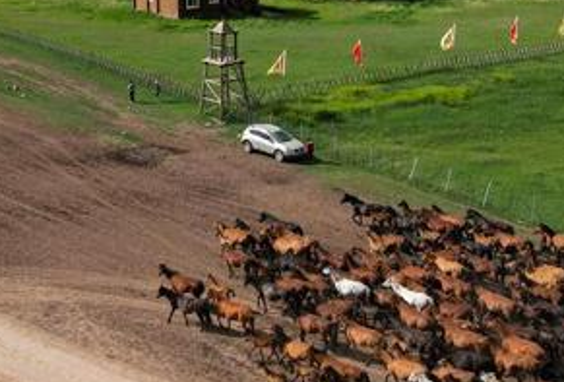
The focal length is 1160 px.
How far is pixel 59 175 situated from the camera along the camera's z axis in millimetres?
47326

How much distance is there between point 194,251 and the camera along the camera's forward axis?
3999 cm

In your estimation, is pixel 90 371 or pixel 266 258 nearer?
pixel 90 371

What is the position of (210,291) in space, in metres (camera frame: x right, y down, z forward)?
(-2.08, 2.92, 34.35)

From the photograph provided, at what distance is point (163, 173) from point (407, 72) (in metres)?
20.5

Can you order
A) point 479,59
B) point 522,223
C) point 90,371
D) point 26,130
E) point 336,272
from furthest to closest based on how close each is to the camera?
point 479,59
point 26,130
point 522,223
point 336,272
point 90,371

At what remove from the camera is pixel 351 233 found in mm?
42318

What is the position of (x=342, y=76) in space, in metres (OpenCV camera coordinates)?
(3.30, -6.28, 63.54)

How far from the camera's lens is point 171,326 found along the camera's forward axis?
111 feet

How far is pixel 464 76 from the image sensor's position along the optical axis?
207ft

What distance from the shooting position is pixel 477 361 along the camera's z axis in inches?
1205

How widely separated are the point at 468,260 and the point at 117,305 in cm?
1127

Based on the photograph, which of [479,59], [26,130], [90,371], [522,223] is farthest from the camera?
[479,59]

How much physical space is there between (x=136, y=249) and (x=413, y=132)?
62.0 feet

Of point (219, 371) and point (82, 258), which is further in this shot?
point (82, 258)

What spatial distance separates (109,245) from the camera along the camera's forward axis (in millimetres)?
40021

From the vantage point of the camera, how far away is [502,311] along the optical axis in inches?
1356

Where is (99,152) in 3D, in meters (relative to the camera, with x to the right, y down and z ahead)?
(-7.83, -1.69, 50.40)

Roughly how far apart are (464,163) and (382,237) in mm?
11382

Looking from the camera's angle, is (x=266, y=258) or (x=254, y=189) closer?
(x=266, y=258)

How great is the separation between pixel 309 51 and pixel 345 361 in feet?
137

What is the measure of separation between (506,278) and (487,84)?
26.1 m

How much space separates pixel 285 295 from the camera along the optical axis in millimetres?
34620
